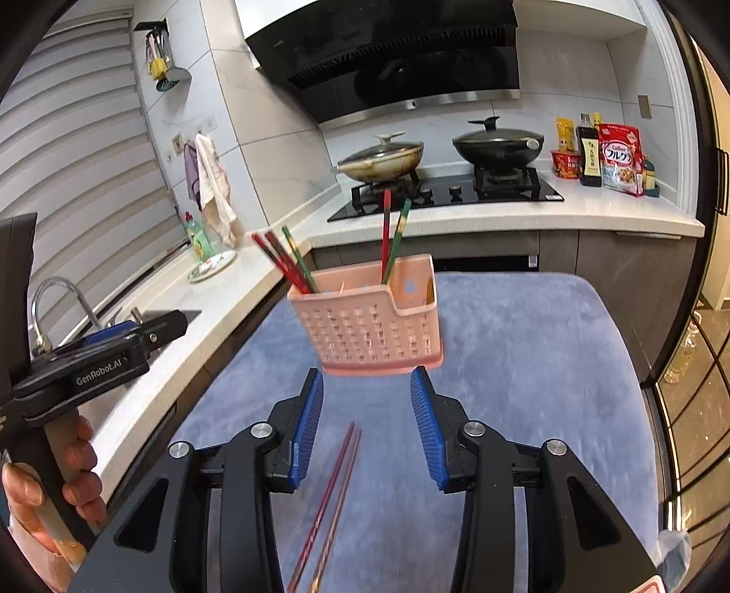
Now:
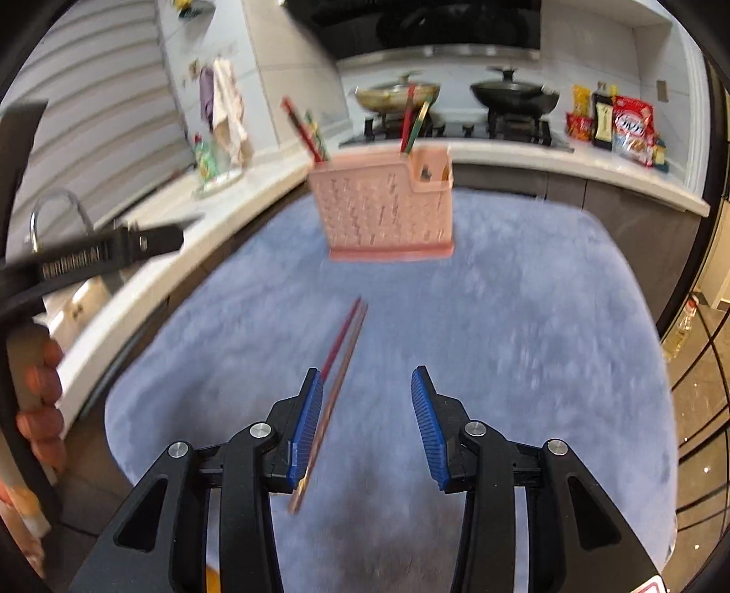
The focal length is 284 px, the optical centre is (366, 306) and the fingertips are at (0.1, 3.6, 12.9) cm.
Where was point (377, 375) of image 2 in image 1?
[371, 501]
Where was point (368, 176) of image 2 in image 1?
[351, 305]
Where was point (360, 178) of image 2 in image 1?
[343, 308]
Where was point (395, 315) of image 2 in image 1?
[388, 438]
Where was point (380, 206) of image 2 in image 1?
[366, 332]
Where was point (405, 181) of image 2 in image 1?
[388, 307]
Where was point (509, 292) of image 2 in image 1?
[498, 402]
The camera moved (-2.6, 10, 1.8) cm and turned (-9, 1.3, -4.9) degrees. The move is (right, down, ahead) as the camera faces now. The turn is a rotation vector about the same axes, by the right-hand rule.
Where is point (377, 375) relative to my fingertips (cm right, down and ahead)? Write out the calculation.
In image 1: (371, 501)
Lens distortion: too large to triangulate
Depth ≈ 26.4 cm
Right of the camera = (x − centre x) × depth ÷ focal length = (377 − 366) × 26.4 ÷ 284 = 1.0 cm
Down from the camera = (y − centre y) × depth ÷ focal length = (375 − 306) × 26.4 ÷ 284 = 6.4 cm
From the fingertips = (right, down, depth) − fingertips = (1.0, 6.4, 26.4) − (0.1, 3.6, 12.9) = (0.9, 2.8, 13.5) cm
Would the fingertips close on that exact spot? no
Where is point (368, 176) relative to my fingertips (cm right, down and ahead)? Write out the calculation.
In image 1: (351, 305)
Lens distortion: too large to triangulate
Depth ≈ 31.5 cm
Right of the camera ≈ 0.2 cm
Down from the camera ≈ -15.6 cm
From the fingertips = (right, down, depth) − fingertips = (0.2, -15.6, 31.5) − (0.1, 3.6, 12.9) = (0.1, -19.2, 18.6) cm
Would the fingertips close on that exact spot? no
